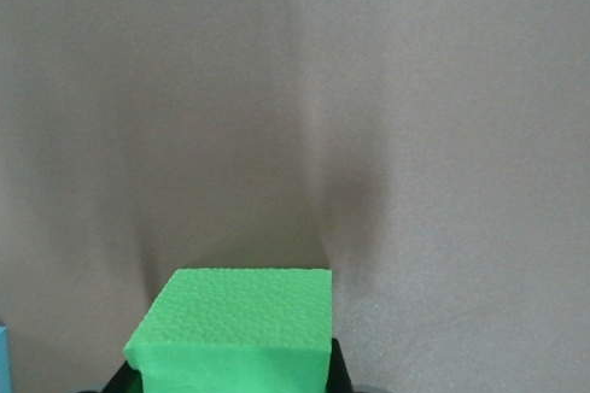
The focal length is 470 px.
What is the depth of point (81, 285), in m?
0.190
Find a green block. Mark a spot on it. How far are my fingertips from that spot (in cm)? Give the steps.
Where the fingertips would meet: at (238, 378), depth ≈ 16.4 cm
Green block: at (231, 347), depth ≈ 12.5 cm
Ahead = object depth − fingertip depth = 12.5 − 16.4 = -3.9 cm
Right of the fingertips ≈ 0.0 cm
Down from the fingertips ≈ -2.3 cm
Distance = √(ahead² + right² + down²) = √((-3.9)² + 0.0² + (-2.3)²) = 4.5 cm
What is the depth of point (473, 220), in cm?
17.2
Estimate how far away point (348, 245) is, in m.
0.178
